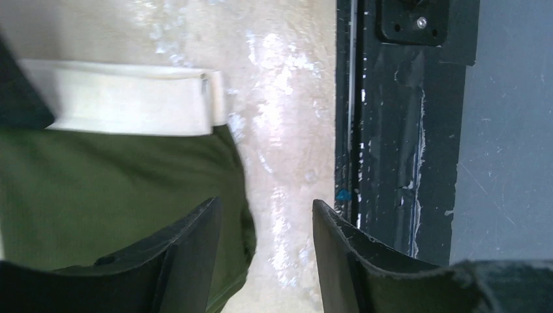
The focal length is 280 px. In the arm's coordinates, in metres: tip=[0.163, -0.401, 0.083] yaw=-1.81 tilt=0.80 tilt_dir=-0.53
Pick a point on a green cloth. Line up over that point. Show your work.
Green cloth: pixel (96, 188)
Where the gripper would land: (243, 181)
Offset right in the picture ≈ -0.099 m
Offset up in the picture ≈ 0.000 m
Picture right, in the arm's axes = (cos(yaw), sin(yaw)) = (cos(-1.81), sin(-1.81)) = (-0.237, -0.972)
Picture up, in the arm's axes = (-sin(yaw), cos(yaw)) = (0.972, -0.237)
Move = offset right · picture right + offset up · picture up = -0.099 · (-0.237, -0.972) + 0.000 · (0.972, -0.237) = (0.023, 0.096) m
Target = tip + move = (0.163, -0.401) + (0.023, 0.096) = (0.186, -0.305) m
Length of the move = √(0.023² + 0.096²) = 0.099 m
Already lined up (within 0.02 m)? 0.099 ≥ 0.02, so no
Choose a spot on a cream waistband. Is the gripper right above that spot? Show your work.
Cream waistband: pixel (104, 98)
Where the gripper would land: (243, 181)
Offset right in the picture ≈ -0.092 m
Offset up in the picture ≈ 0.059 m
Picture right, in the arm's axes = (cos(yaw), sin(yaw)) = (cos(-1.81), sin(-1.81)) = (-0.237, -0.972)
Picture up, in the arm's axes = (-sin(yaw), cos(yaw)) = (0.972, -0.237)
Move = offset right · picture right + offset up · picture up = -0.092 · (-0.237, -0.972) + 0.059 · (0.972, -0.237) = (0.079, 0.075) m
Target = tip + move = (0.163, -0.401) + (0.079, 0.075) = (0.242, -0.326) m
Length of the move = √(0.079² + 0.075²) = 0.109 m
Lined up (within 0.02 m)? 0.109 ≥ 0.02, so no
